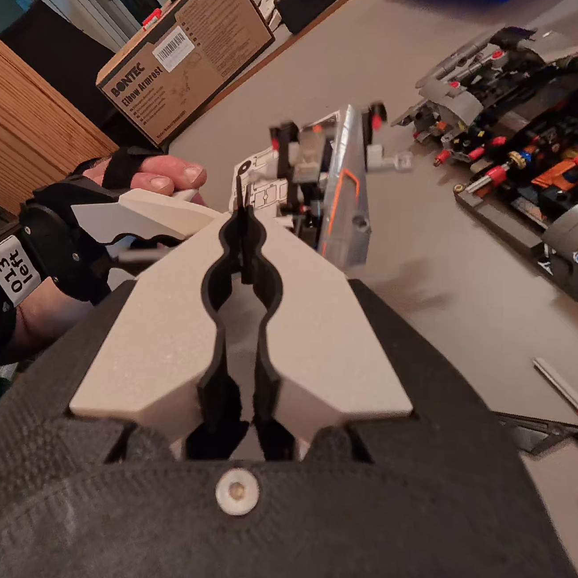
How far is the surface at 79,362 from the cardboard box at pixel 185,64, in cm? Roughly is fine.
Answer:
Around 63 centimetres.
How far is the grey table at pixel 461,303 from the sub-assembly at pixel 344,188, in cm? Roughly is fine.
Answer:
Around 12 centimetres.
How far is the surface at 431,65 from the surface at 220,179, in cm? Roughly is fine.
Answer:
Around 27 centimetres.
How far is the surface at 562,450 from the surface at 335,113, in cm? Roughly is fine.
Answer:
Around 35 centimetres.
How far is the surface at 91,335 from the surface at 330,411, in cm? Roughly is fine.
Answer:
Around 5 centimetres.
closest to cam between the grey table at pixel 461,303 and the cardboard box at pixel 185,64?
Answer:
The grey table.
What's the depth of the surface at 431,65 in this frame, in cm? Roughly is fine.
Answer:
Around 35 centimetres.
